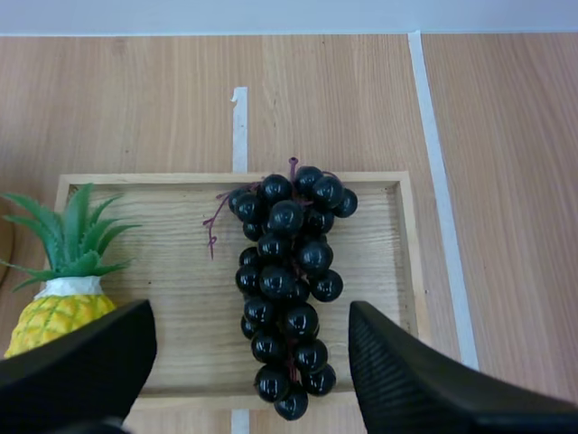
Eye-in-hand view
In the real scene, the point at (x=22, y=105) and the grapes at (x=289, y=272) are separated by 28.1 cm, point to point.
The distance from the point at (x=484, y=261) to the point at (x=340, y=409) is 15.6 cm.
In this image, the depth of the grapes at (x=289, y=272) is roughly 20.5 cm.
